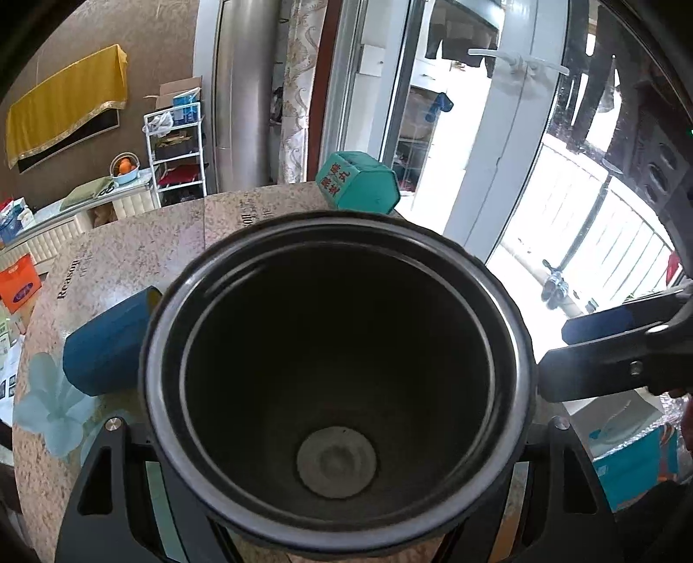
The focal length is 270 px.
**In this image, which is closer: the spot at pixel x=556, y=244 or the spot at pixel x=417, y=116? Reply in plain English.**
Going with the spot at pixel x=417, y=116.

**Depth to the spot at pixel x=339, y=108, please. (in meters) Reply in plain English.**
1.29 metres from the camera.

**Is the spot at pixel x=179, y=155 nearer to the camera than the spot at pixel x=250, y=192, or the other way round? Reply in plain English.**
That's the spot at pixel x=250, y=192.

**What's the depth of the spot at pixel x=497, y=151 in this frame in meters? Reply in plain English.**
About 0.51 metres from the camera.

**Range to the spot at pixel x=412, y=85 in meters? Reply in plain English.**
Estimated at 1.23 metres.

**Could you work out the distance between the spot at pixel x=412, y=85 and the spot at pixel x=497, y=151 in meters? Reply in plain English.**
I'd say 1.14 metres.

